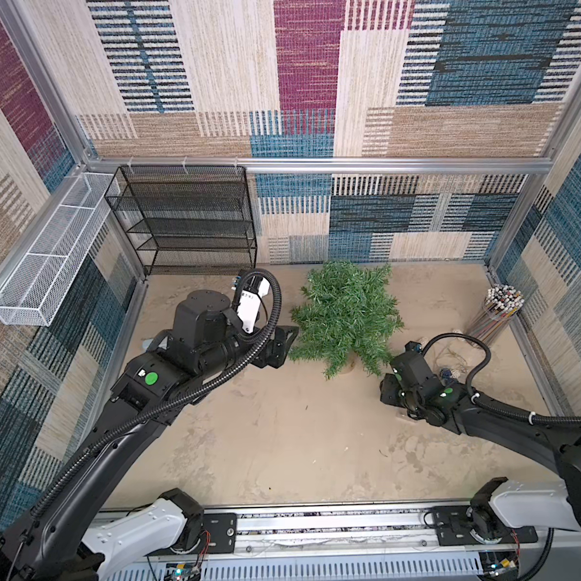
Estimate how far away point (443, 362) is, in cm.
99.5
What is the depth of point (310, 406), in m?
0.92
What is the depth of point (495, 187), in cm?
106.3
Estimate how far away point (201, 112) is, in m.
0.87
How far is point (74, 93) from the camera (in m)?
0.83
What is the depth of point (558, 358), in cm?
97.5
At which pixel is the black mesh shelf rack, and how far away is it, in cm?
(167, 213), 110.5 cm
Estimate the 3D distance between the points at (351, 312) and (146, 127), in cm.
67.3
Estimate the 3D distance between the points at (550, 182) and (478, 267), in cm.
33.2
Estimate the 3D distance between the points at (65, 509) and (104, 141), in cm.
85.9
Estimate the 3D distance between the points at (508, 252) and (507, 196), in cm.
19.4
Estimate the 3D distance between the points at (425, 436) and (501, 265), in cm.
68.7
